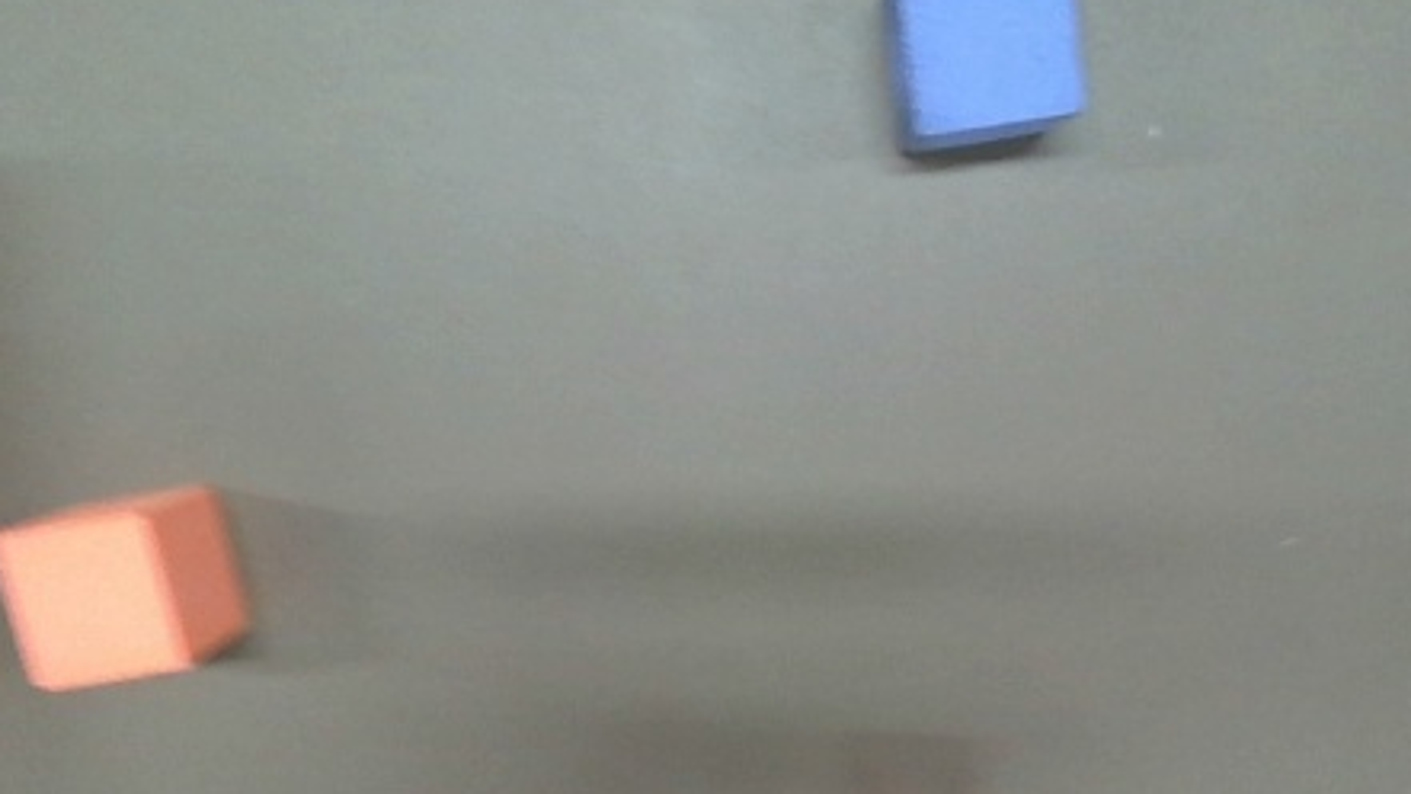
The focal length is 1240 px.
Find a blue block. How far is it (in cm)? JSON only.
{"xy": [993, 72], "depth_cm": 42.4}
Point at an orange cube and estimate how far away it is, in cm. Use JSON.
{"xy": [116, 587], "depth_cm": 46.6}
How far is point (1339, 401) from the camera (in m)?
0.512
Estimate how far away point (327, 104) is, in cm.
48.3
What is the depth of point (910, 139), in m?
0.468
